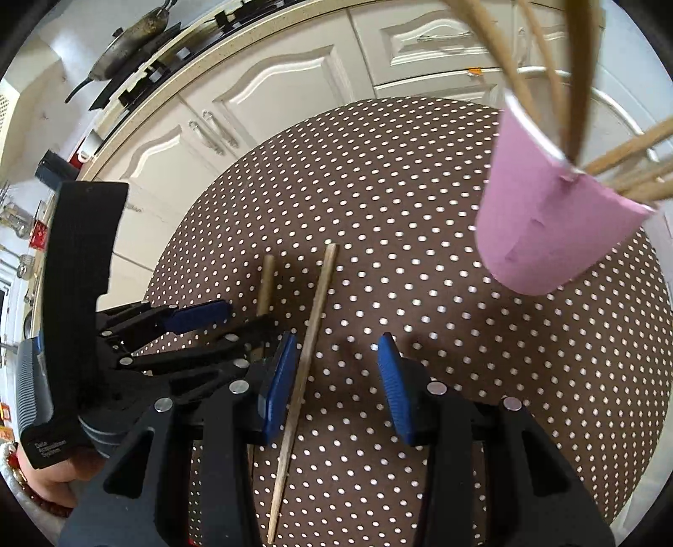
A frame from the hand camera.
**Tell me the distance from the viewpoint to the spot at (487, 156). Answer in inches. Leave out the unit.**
6.5

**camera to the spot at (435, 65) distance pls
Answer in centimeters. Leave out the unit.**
42.2

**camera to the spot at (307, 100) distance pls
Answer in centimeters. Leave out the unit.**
49.9

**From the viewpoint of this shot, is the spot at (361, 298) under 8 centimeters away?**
No

